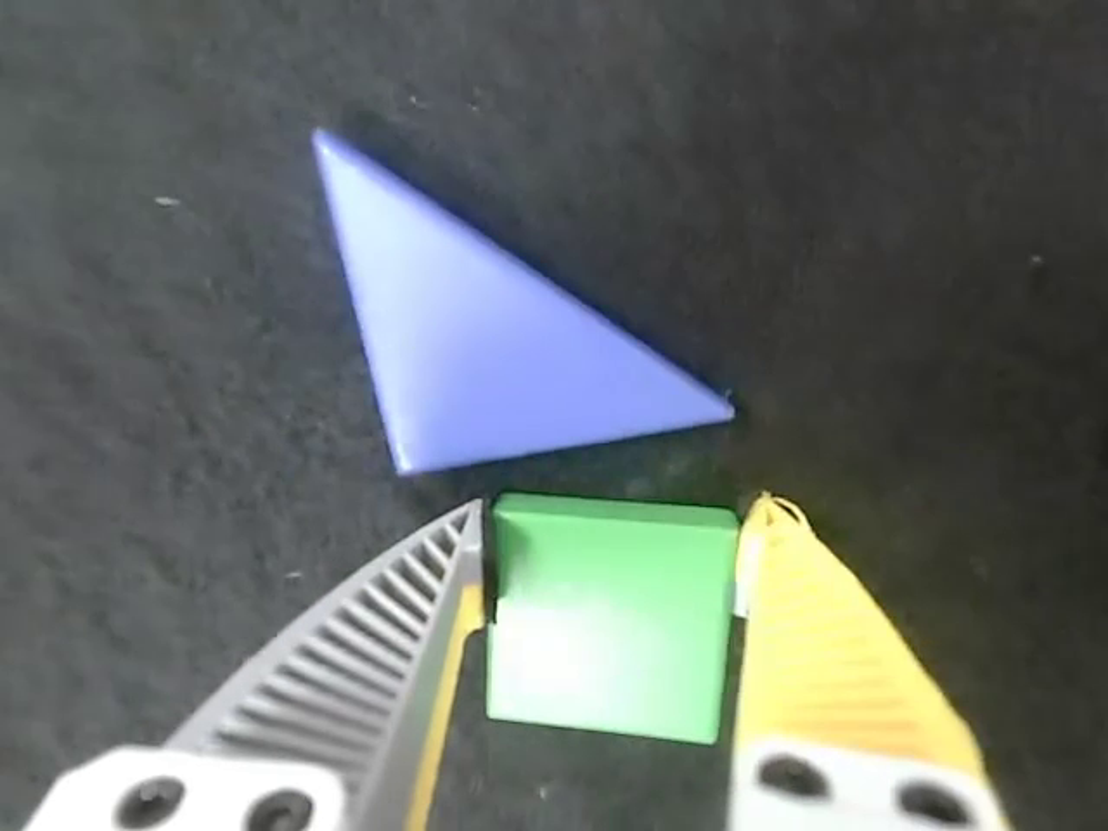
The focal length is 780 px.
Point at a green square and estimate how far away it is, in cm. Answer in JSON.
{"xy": [606, 625], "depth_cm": 11.1}
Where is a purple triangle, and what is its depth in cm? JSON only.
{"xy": [487, 347], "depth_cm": 10.6}
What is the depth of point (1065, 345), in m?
0.10
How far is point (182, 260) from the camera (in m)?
0.11
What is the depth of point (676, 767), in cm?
12.4
